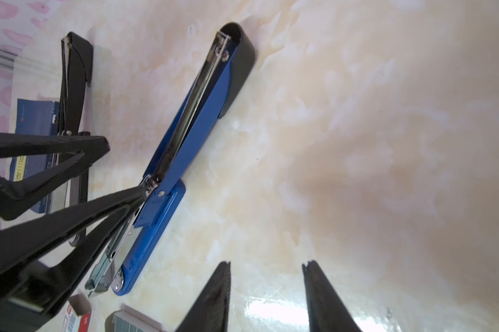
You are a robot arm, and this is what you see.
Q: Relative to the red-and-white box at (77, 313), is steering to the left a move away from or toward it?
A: Toward.
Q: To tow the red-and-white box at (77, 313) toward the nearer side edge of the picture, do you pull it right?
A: No.
